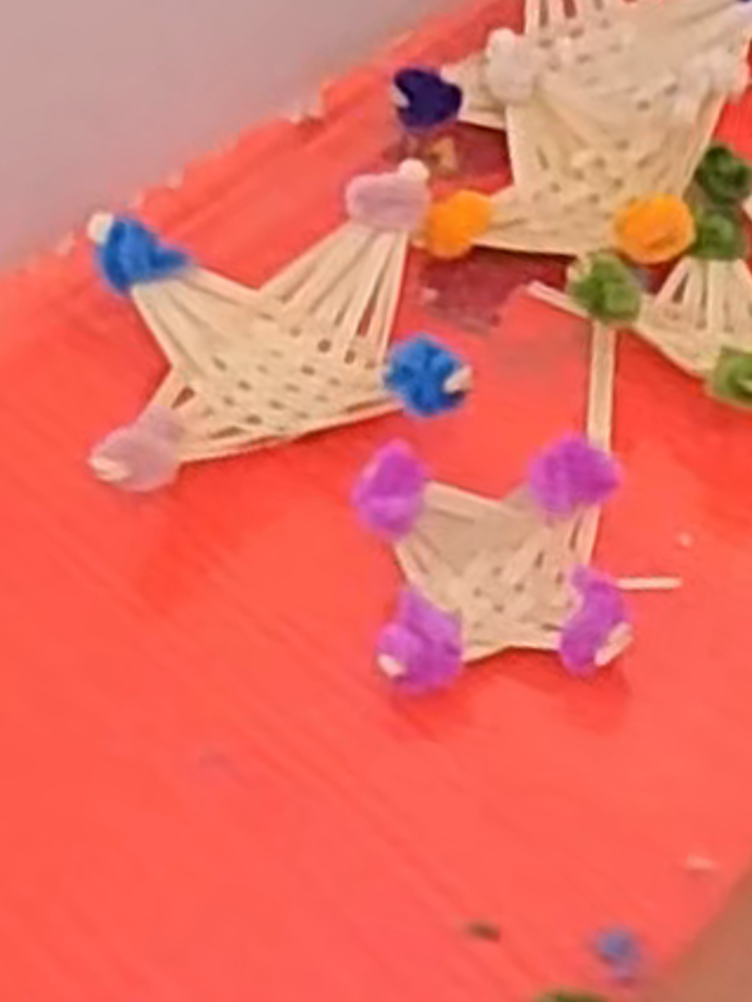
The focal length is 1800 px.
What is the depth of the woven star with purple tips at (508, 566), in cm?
39.0
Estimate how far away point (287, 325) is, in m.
0.42
